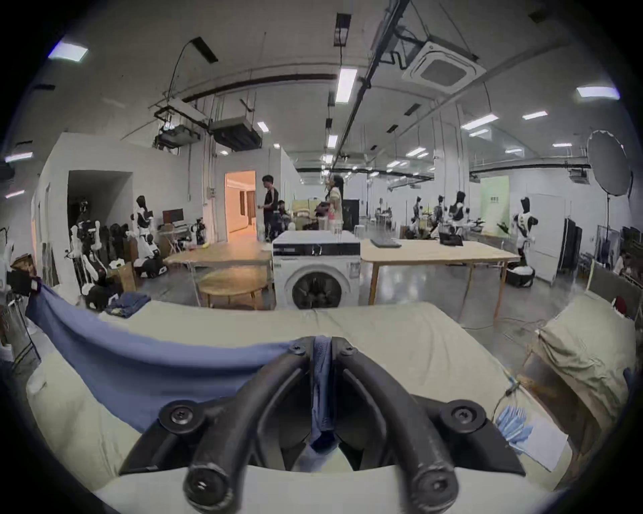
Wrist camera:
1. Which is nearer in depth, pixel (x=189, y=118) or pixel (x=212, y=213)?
pixel (x=189, y=118)
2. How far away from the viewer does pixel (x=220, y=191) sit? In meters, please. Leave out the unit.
5.62
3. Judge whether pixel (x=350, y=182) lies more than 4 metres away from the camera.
Yes
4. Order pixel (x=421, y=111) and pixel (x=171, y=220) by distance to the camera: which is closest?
pixel (x=171, y=220)
